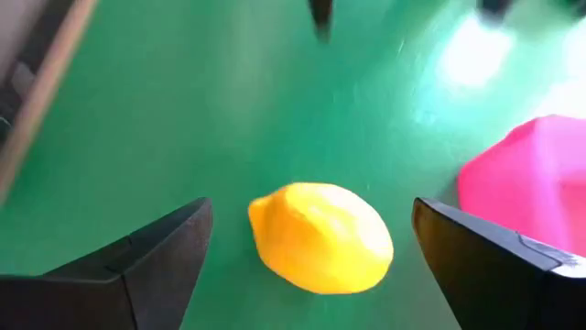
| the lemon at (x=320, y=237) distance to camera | 12 centimetres |
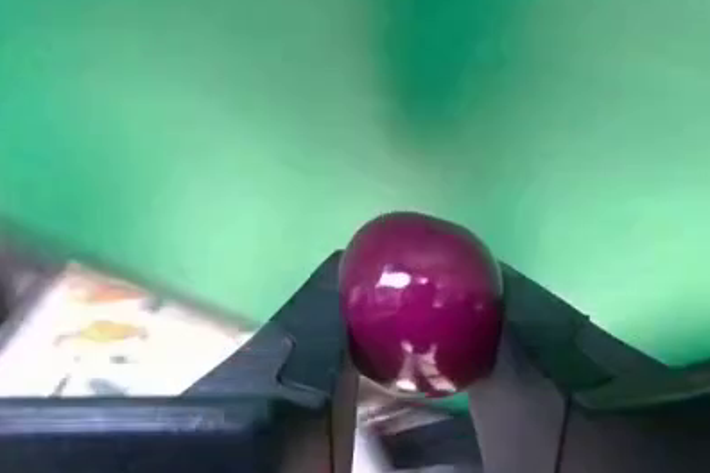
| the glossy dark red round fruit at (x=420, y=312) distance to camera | 8 centimetres |
